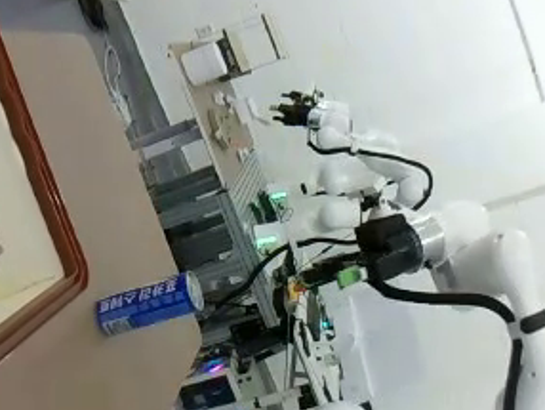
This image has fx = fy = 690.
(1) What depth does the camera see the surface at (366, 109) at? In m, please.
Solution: Around 4.338 m
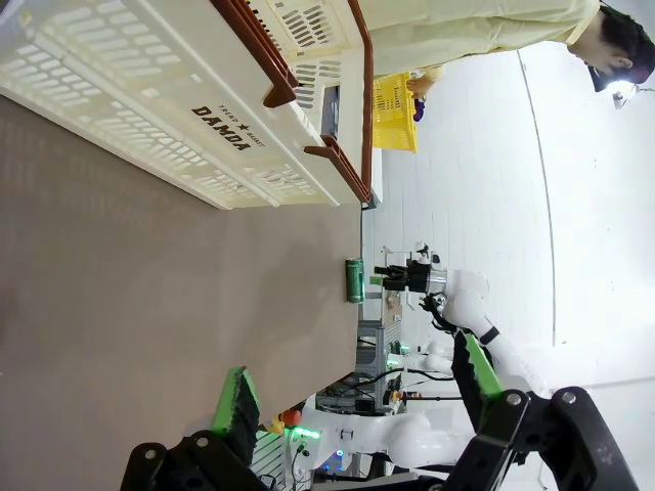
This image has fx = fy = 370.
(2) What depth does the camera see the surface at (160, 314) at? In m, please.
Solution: Around 0.374 m
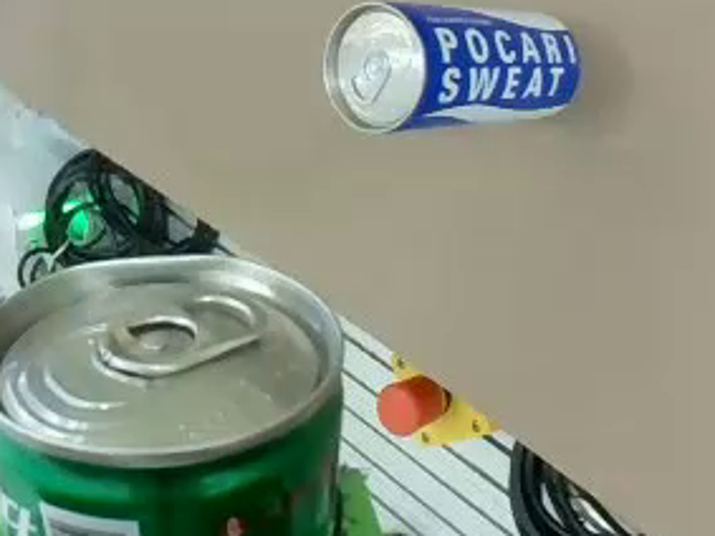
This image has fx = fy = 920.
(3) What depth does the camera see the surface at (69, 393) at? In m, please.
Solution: Around 0.109 m
